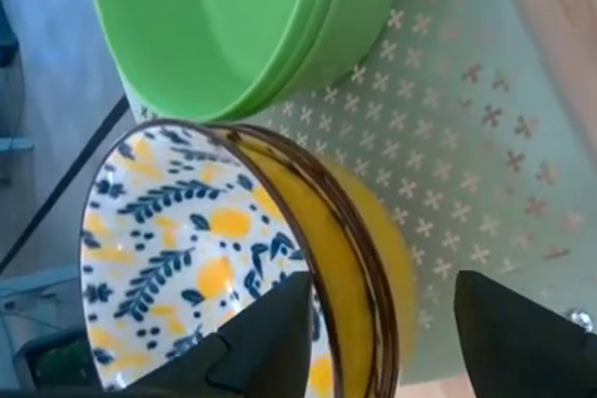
Query: how far left-right is the green bowl at (244, 15) relative to the hand
Result: left: 5.2 centimeters
Query: how far left-right is the pale rack at (489, 164) relative to the hand
Result: right: 3.8 centimeters
Query: how far left-right is the patterned bowl at (184, 290) relative to the hand
Result: left: 7.2 centimeters
Query: tell me up or down in the wrist image to point at the green bowl at (244, 15)
Result: up
Query: For the gripper to line up with the pale rack at (489, 164), what vertical move in the gripper's own frame is needed?
Result: up: 1.6 centimeters
Query: Ignoring left-right and up-down, how far ahead of the fingers along the tool axis is the patterned bowl at (184, 290)?
Result: 6.9 centimeters
